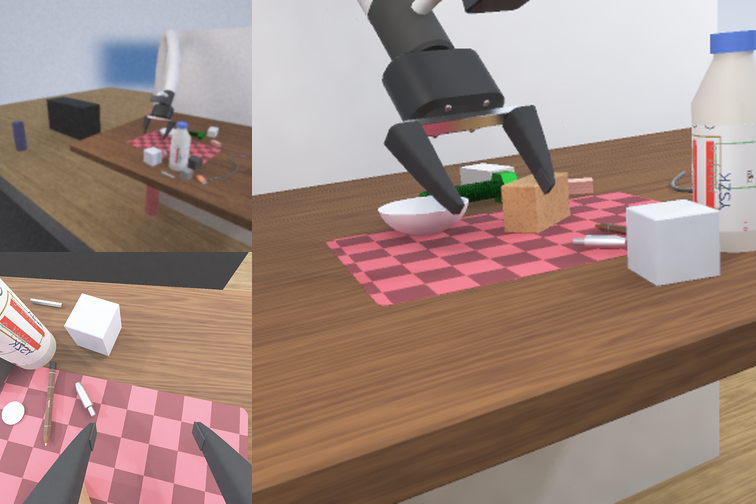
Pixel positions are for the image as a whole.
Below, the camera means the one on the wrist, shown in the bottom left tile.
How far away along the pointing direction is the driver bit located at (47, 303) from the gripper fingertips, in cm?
13.8 cm.
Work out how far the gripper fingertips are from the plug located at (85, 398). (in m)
0.075 m.
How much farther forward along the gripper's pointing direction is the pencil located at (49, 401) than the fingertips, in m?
0.046 m.
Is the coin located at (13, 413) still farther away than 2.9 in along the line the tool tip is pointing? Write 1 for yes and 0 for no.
0
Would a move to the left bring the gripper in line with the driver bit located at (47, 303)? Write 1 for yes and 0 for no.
1
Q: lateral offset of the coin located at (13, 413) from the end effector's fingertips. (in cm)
14.3 cm to the left.
